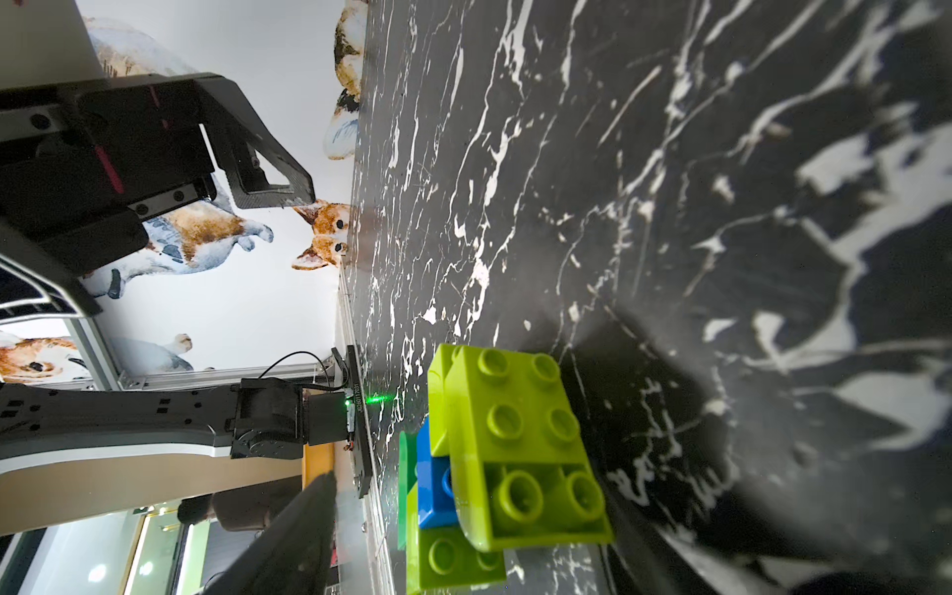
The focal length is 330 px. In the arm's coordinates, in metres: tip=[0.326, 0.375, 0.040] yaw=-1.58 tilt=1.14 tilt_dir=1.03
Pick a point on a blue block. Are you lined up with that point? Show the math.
Blue block: at (434, 492)
Going straight down, the gripper lands at: (551, 468)
Error right in the picture ≈ -0.010 m
Error up in the picture ≈ -0.004 m
Picture right, in the arm's axes = (cos(yaw), sin(yaw)) = (cos(-1.58), sin(-1.58)) = (-0.009, -1.000)
Picture up, in the arm's axes = (-sin(yaw), cos(yaw)) = (1.000, -0.009)
Move = error right × picture right + error up × picture up = -0.010 × (-0.009, -1.000) + (-0.004) × (1.000, -0.009) = (-0.004, 0.010) m
Target = tip + move = (0.326, 0.375) + (-0.004, 0.010) = (0.322, 0.385) m
Length of the move = √((-0.004)² + 0.010²) = 0.011 m
Lined up (within 0.02 m)? 0.011 < 0.02, so yes
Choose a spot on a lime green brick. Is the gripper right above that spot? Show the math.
Lime green brick: at (444, 563)
Going straight down, the gripper lands at: (551, 468)
Error right in the picture ≈ -0.009 m
Error up in the picture ≈ -0.024 m
Picture right, in the arm's axes = (cos(yaw), sin(yaw)) = (cos(-1.58), sin(-1.58)) = (-0.009, -1.000)
Picture up, in the arm's axes = (-sin(yaw), cos(yaw)) = (1.000, -0.009)
Move = error right × picture right + error up × picture up = -0.009 × (-0.009, -1.000) + (-0.024) × (1.000, -0.009) = (-0.024, 0.009) m
Target = tip + move = (0.326, 0.375) + (-0.024, 0.009) = (0.302, 0.384) m
Length of the move = √((-0.024)² + 0.009²) = 0.026 m
Lined up (within 0.02 m)? 0.026 ≥ 0.02, so no
